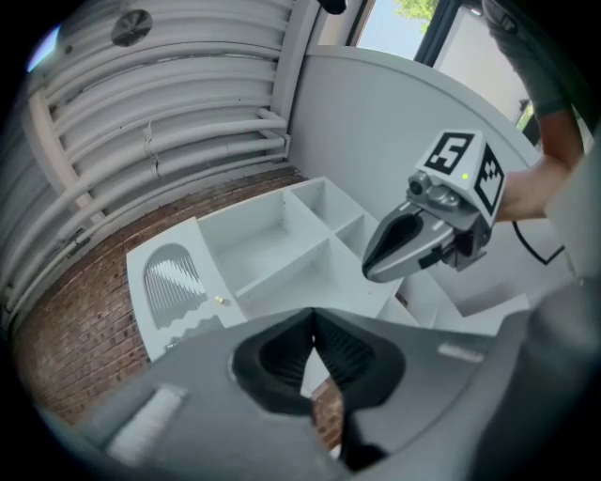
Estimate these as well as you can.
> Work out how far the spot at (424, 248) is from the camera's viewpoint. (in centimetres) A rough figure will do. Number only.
11
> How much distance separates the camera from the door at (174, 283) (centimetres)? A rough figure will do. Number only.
32
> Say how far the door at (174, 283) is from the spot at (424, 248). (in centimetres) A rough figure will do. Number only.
54
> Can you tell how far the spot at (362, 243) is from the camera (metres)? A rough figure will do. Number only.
0.78
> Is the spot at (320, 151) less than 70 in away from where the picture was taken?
Yep
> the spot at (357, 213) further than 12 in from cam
Yep
